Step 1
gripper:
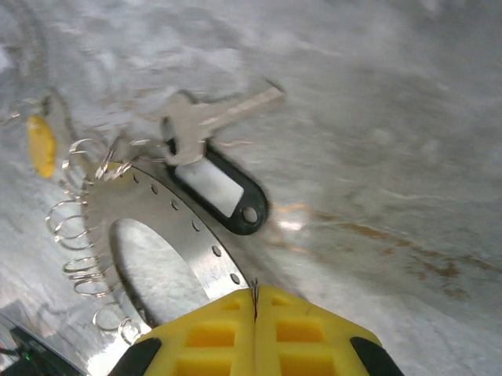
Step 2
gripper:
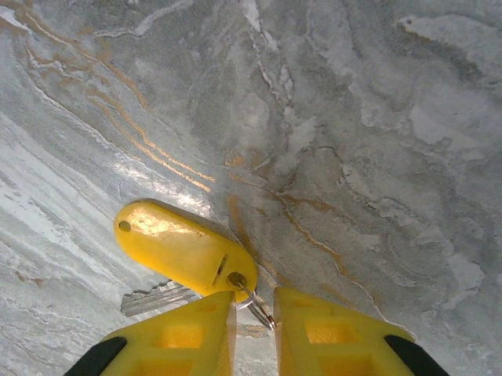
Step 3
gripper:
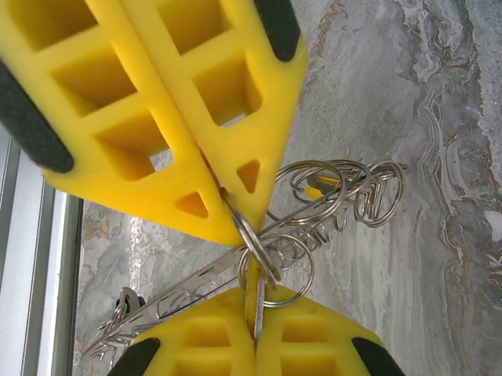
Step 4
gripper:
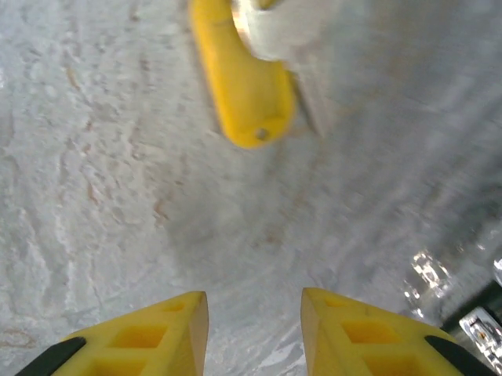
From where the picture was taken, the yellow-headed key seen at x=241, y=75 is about 78 millimetres away.
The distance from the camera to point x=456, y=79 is 102 millimetres.
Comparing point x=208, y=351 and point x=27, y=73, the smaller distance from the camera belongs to point x=27, y=73.
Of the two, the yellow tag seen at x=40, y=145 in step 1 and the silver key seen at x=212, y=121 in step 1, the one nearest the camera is the silver key.
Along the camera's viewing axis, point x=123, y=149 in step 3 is 60 millimetres out.
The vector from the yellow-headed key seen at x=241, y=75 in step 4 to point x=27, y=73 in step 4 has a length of 49 millimetres.
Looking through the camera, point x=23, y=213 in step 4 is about 89 millimetres away.
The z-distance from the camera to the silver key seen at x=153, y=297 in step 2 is 109 millimetres.
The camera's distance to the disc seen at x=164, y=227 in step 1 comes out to 129 millimetres.
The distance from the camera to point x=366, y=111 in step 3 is 240 millimetres.
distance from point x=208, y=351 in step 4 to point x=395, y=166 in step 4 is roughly 148 millimetres
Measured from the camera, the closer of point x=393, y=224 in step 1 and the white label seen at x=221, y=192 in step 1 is point x=393, y=224 in step 1.
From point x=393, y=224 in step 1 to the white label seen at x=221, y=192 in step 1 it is 60 millimetres.
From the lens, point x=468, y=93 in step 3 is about 245 millimetres away.
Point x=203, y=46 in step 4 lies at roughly 72 millimetres from the camera.
